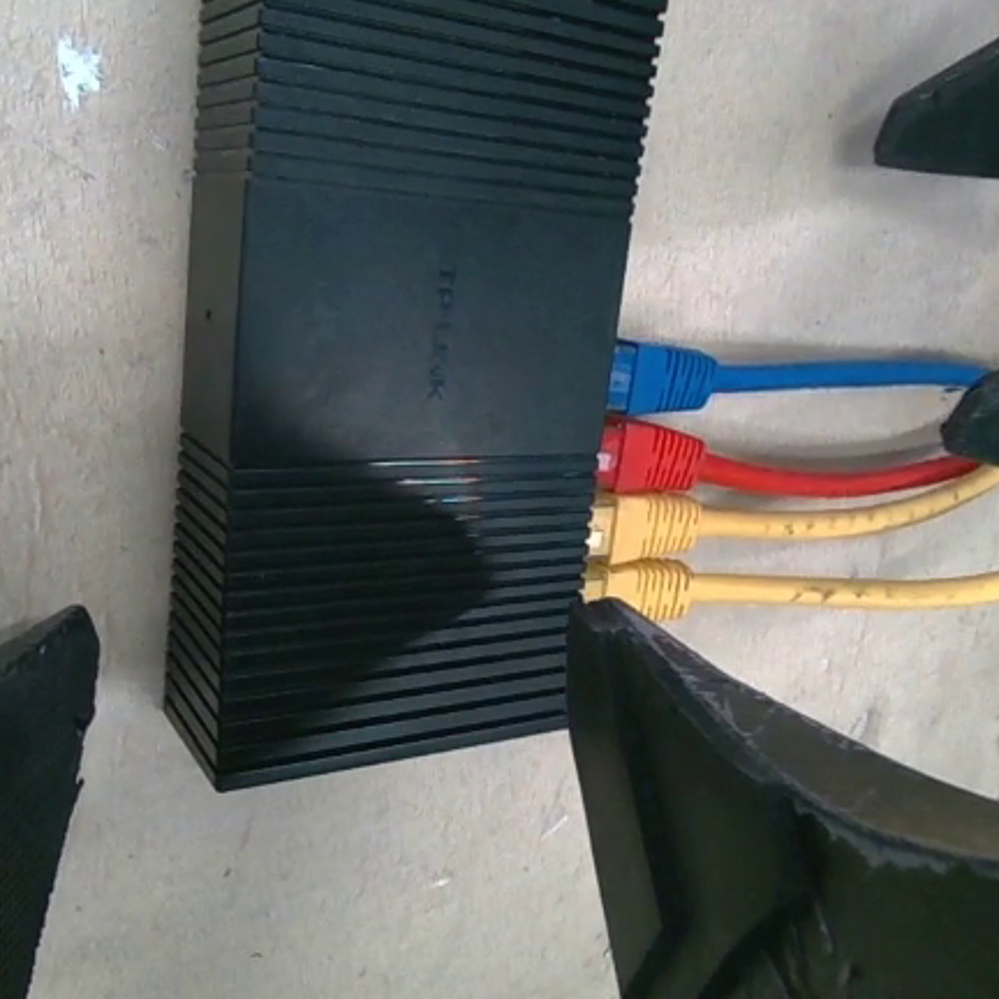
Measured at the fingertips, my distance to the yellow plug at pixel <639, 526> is 7 cm.
